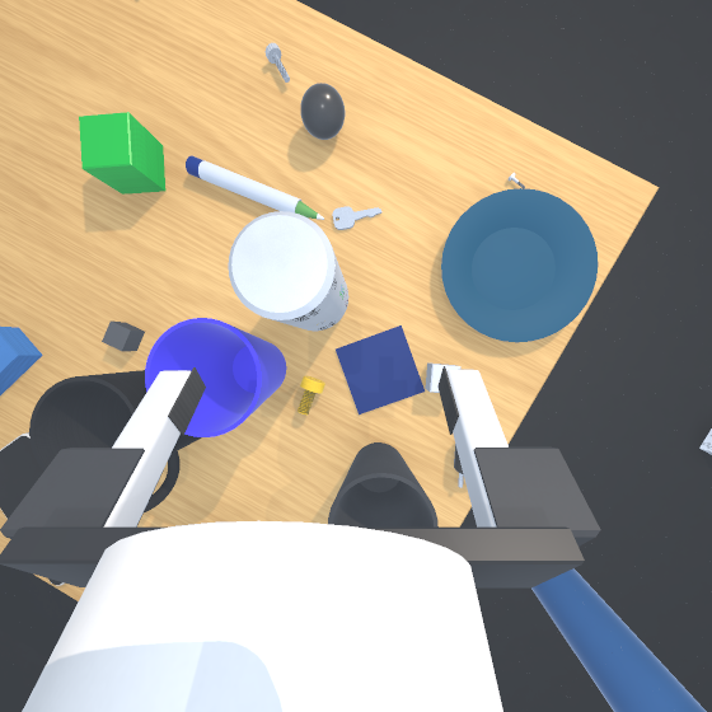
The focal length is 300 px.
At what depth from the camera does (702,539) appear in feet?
3.572

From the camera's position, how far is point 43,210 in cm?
31.5

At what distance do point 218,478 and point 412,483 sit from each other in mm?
215

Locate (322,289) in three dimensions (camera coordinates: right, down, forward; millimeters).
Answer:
(-20, -40, 181)

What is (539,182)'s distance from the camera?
0.290 meters

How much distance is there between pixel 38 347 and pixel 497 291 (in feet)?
1.548

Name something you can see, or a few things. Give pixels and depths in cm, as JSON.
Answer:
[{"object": "cube", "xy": [435, 374], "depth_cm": 27.4}, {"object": "plate", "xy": [519, 265], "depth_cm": 28.9}, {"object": "bolt", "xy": [309, 393], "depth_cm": 29.0}, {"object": "tile", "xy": [380, 370], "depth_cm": 29.9}, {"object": "can", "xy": [287, 272], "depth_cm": 18.1}, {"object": "key", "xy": [351, 216], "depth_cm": 29.6}]

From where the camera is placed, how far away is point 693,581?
1.094m

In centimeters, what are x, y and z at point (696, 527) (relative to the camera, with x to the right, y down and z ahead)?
(121.9, 61.3, 108.9)

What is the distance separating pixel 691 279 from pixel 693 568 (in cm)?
103.8

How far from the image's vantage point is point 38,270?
31.7cm

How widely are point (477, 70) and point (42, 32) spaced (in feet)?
4.225

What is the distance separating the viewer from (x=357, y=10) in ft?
3.625

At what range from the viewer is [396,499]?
281mm

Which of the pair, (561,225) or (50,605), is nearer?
(561,225)

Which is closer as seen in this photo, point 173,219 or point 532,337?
point 532,337

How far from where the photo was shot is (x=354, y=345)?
0.300 meters

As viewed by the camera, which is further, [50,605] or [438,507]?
[50,605]
